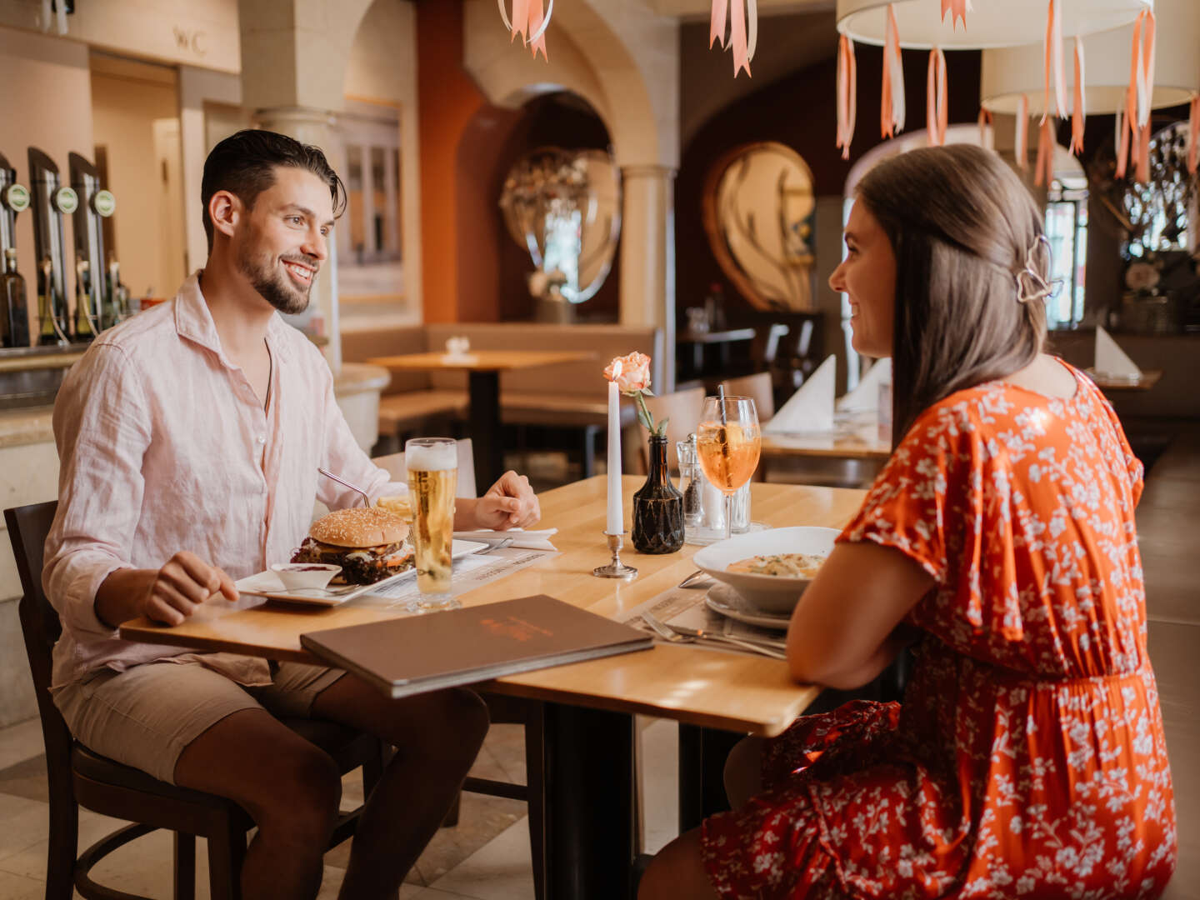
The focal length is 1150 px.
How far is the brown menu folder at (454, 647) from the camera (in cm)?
126.1
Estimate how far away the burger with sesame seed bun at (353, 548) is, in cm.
156.2
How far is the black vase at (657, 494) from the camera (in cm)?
177.4
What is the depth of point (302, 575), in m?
1.468
